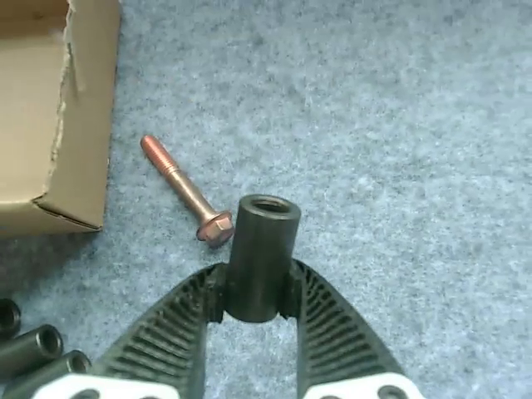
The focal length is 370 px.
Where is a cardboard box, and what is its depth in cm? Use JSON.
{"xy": [83, 124], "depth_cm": 18.4}
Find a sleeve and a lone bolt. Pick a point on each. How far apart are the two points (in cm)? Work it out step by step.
Sleeve: pixel (261, 258), depth ≈ 10.9 cm
Lone bolt: pixel (184, 192), depth ≈ 19.6 cm
Gap across the image ≈ 4.8 cm
Depth gap = 19.6 - 10.9 = 8.7 cm
Total distance = √(gap across the image² + depth gap²) = √(4.8² + 8.7²) = 9.9 cm
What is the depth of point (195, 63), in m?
0.228
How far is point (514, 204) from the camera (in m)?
0.190
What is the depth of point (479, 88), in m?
0.210
